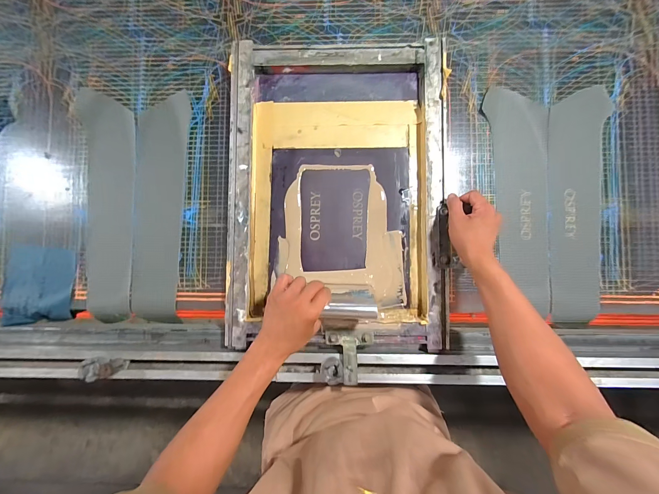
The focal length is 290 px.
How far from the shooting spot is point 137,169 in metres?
0.563

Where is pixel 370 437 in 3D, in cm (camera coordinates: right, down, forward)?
(4.8, 22.3, 33.3)

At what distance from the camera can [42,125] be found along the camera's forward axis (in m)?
0.577

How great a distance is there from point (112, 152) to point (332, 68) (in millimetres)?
462

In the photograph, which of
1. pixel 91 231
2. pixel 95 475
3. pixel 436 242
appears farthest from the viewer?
pixel 95 475

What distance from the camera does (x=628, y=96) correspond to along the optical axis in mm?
535

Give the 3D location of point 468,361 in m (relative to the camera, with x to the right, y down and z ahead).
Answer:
(0.241, 0.198, 0.494)

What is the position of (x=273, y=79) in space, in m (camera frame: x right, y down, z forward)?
(-0.110, -0.327, 0.559)

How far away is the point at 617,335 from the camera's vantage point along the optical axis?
1.721 feet

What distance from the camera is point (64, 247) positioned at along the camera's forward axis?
1.844 ft

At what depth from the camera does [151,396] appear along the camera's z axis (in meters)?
1.331

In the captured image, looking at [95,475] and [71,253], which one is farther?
[95,475]

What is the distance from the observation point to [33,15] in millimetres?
585

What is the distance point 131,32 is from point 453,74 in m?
0.649

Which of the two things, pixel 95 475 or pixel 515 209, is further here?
pixel 95 475

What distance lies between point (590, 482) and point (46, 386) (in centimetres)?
184.2

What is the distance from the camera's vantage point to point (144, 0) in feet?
1.904

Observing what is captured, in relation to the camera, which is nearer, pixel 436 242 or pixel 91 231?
pixel 436 242

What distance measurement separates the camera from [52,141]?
0.579m

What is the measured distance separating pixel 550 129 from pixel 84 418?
2.009 meters

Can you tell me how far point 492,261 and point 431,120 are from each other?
283 mm

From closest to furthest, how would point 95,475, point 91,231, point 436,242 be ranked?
1. point 436,242
2. point 91,231
3. point 95,475

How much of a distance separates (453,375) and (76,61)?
0.944 meters
